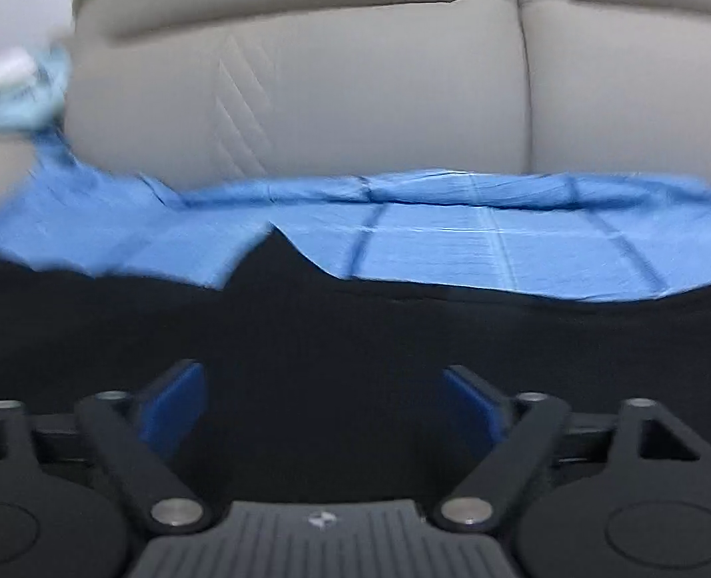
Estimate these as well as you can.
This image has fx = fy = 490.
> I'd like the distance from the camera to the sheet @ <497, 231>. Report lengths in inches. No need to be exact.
15
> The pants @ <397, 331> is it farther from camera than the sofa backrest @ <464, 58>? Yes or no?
No
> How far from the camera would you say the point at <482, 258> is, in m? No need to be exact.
0.35
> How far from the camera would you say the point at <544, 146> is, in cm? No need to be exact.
52
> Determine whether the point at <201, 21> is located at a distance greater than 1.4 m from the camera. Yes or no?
No
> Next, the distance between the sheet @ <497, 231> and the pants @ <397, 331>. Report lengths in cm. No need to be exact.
18
